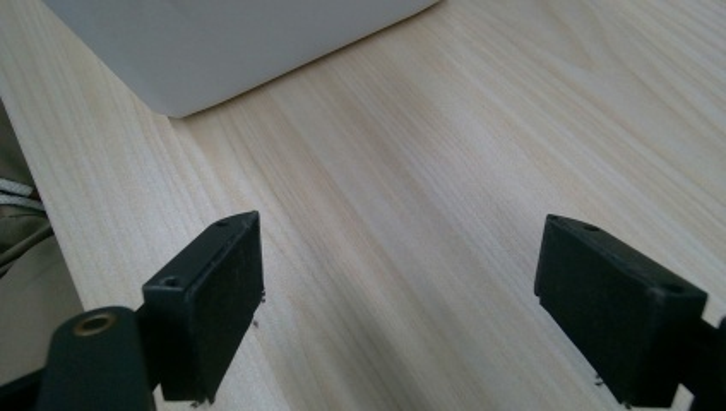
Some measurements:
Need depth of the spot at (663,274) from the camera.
~0.067 m
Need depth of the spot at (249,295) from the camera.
~0.089 m
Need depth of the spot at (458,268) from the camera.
~0.142 m
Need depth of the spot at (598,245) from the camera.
~0.078 m
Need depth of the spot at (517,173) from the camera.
~0.155 m
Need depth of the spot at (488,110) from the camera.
~0.167 m
